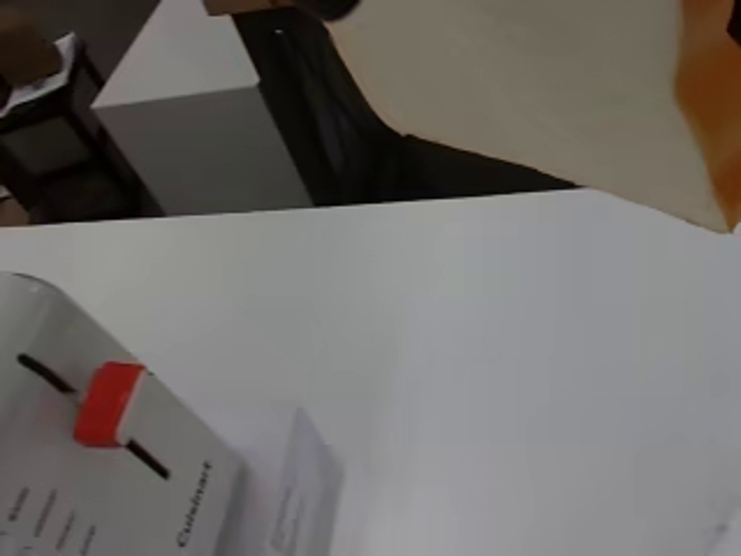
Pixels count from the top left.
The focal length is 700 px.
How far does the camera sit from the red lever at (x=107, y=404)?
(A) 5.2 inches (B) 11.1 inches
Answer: B
